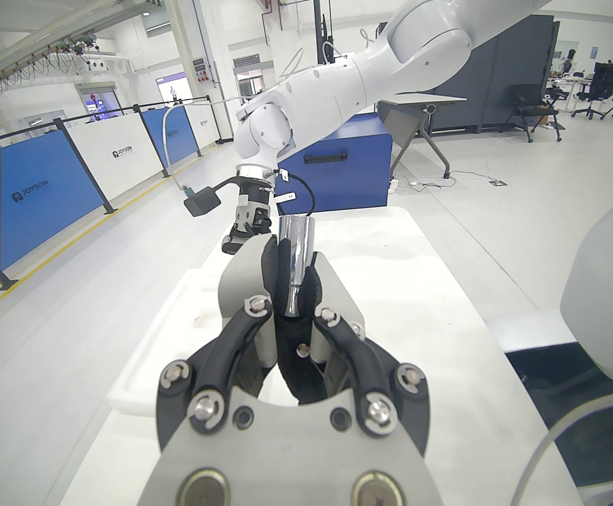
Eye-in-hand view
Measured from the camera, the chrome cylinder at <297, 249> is 12.6cm away.
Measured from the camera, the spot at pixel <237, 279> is 10.7cm away.
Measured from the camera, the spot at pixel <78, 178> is 263.8cm away.
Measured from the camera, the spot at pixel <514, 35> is 276.9cm away.
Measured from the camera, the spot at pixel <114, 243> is 226.1cm away.
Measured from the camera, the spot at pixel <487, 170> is 238.3cm away.
